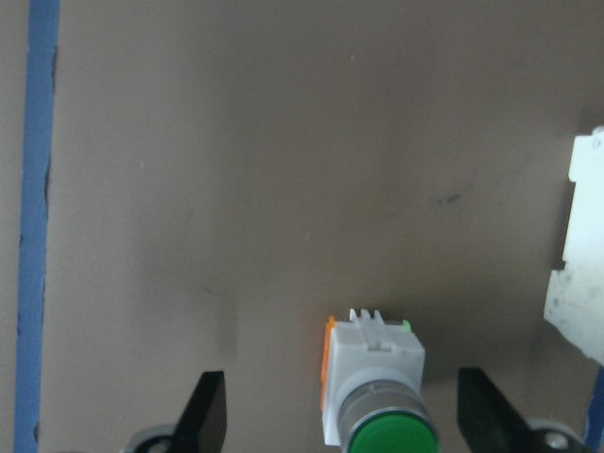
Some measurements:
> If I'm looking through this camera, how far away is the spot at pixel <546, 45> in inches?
6.3 inches
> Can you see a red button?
nope
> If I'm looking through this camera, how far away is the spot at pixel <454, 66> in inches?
6.3 inches
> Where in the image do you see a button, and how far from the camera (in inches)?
<377, 397>, 5.0 inches
